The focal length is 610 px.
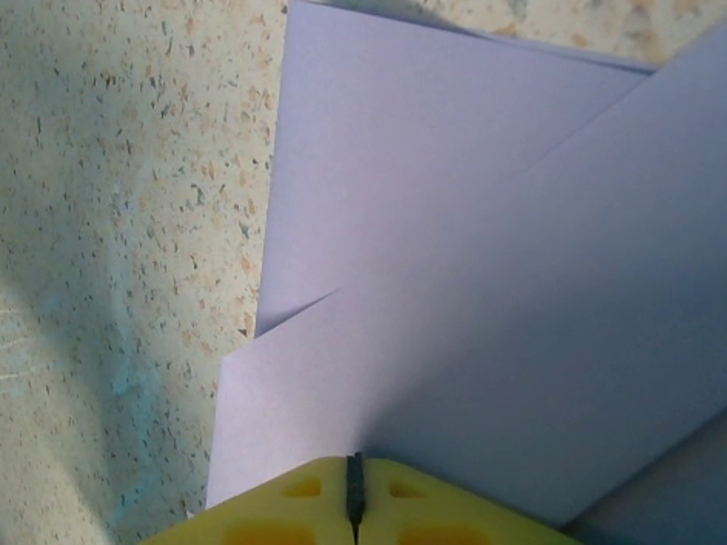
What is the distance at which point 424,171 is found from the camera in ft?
0.26

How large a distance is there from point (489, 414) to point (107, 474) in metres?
0.16

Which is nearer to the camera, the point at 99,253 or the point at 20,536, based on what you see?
the point at 99,253

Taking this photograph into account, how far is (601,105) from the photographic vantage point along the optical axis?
0.202 ft

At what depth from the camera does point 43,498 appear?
270 millimetres

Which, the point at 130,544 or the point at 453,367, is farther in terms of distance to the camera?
the point at 130,544

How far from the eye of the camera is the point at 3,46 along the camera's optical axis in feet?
0.70

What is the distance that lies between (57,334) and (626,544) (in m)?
0.20

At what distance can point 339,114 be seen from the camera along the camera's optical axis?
0.296 feet

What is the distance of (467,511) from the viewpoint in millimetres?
72

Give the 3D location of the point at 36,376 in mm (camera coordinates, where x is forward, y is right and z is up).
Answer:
(248, -137, -43)

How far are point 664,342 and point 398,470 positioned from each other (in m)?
0.04

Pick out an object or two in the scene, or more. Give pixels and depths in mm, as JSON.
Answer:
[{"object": "paper", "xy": [502, 279], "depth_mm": 74}]

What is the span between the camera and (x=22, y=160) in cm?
21.7

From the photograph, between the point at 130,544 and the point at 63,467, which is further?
the point at 63,467

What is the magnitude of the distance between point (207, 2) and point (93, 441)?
0.15m

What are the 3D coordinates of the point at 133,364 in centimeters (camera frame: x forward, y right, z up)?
(16.5, -6.4, -2.5)

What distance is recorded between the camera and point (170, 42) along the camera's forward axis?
0.12m
